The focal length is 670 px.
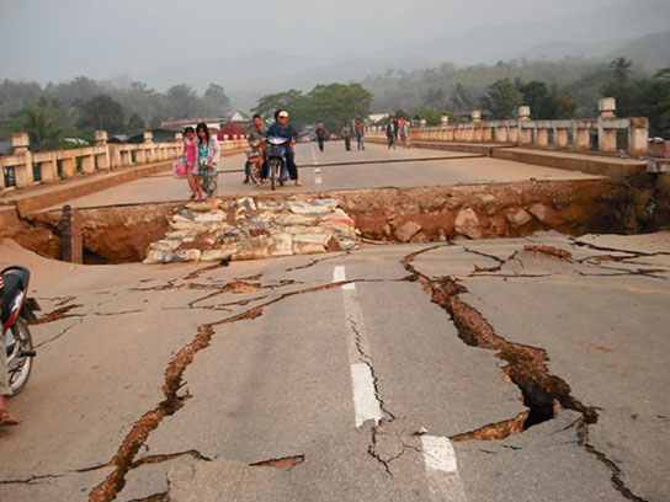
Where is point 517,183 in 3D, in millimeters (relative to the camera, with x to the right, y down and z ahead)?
(3434, -1260, 12668)

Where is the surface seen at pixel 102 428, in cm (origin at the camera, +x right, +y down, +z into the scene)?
(-142, 109, 410)

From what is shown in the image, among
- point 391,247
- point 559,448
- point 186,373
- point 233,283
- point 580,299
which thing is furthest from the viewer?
point 391,247

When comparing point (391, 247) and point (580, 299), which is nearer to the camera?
point (580, 299)

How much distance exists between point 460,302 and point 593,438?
9.73 feet

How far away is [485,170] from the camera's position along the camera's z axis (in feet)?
51.5

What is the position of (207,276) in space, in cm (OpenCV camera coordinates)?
(-169, 33, 891)

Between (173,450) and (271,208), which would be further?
(271,208)

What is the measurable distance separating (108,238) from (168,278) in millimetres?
3867

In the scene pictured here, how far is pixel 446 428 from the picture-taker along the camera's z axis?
370cm

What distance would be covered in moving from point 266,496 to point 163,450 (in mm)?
856

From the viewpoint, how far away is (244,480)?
3.29 metres

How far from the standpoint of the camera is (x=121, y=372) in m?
5.13

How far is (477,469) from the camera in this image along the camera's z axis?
3.27 metres

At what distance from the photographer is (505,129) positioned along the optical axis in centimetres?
2533

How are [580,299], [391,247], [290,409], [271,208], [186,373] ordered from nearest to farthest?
[290,409] → [186,373] → [580,299] → [391,247] → [271,208]

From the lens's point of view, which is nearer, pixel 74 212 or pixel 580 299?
pixel 580 299

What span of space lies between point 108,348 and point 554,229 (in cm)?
876

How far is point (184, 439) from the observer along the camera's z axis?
3.82 metres

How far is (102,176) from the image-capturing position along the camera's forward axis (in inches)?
742

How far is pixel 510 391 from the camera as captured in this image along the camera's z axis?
427 centimetres

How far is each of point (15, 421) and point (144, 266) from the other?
6.06 meters

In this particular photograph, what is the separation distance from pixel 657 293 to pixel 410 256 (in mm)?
3362
